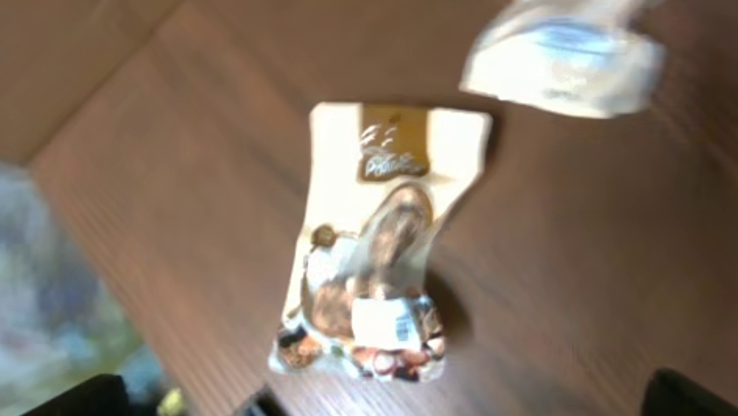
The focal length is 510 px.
depth at the point at column 494, row 49: 42 cm
the point at column 158, row 307 distance from lens: 47 cm
the point at column 296, row 246 depth from viewpoint: 45 cm
real distance the point at column 296, row 246 to the point at column 443, row 387: 17 cm
